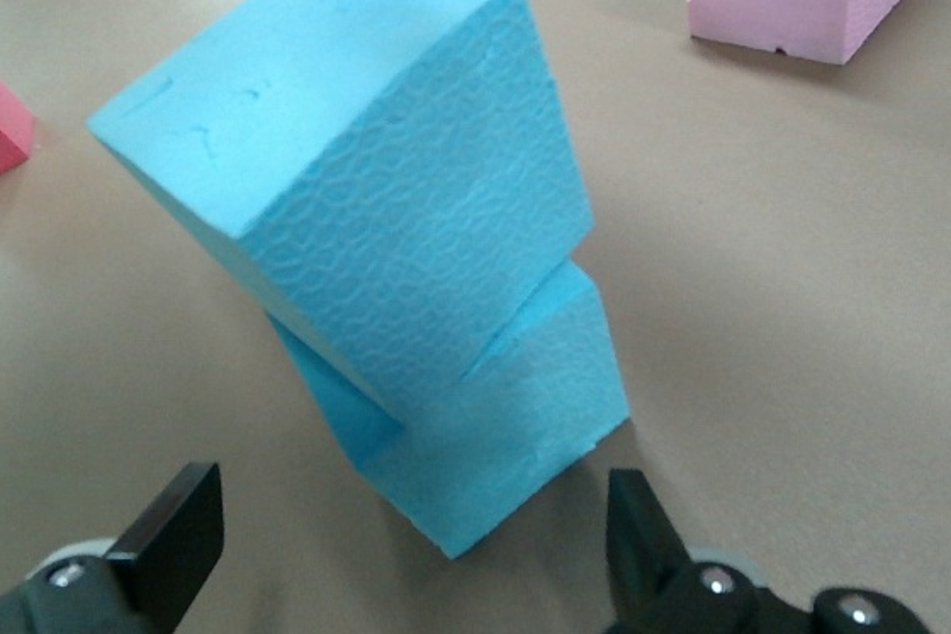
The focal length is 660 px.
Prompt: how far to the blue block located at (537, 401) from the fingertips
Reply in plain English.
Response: The distance separating the blue block located at (537, 401) from the fingertips is 3.8 centimeters.

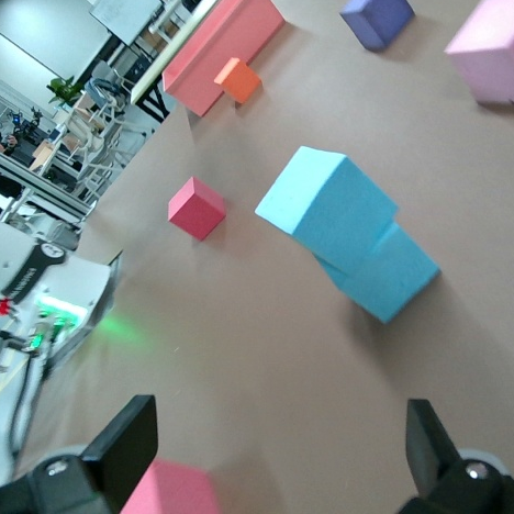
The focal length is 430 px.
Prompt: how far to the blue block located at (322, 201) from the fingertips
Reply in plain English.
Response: The distance separating the blue block located at (322, 201) from the fingertips is 13.6 centimeters.

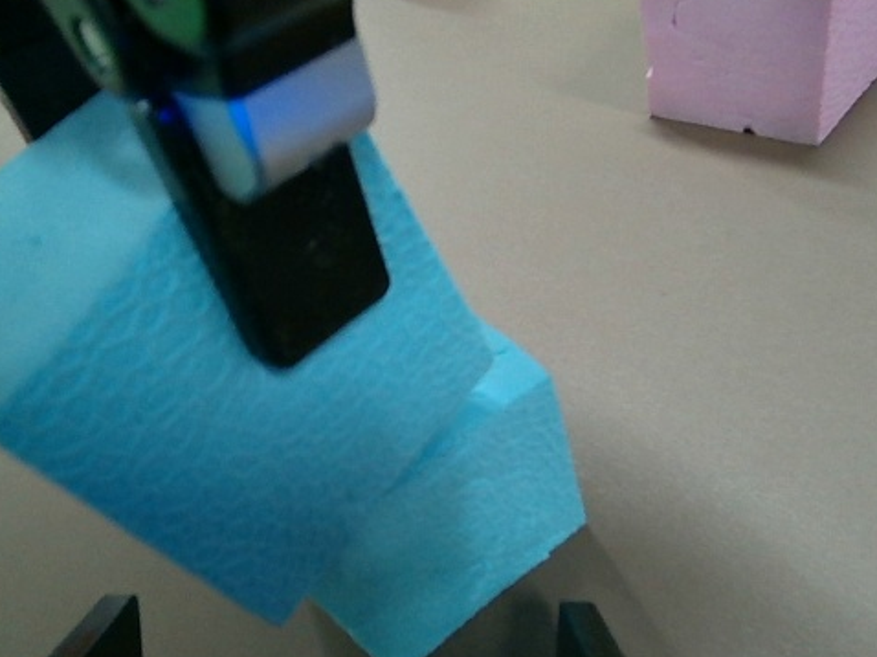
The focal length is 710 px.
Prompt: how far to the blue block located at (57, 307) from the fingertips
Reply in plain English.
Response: The distance separating the blue block located at (57, 307) from the fingertips is 10.6 centimeters.

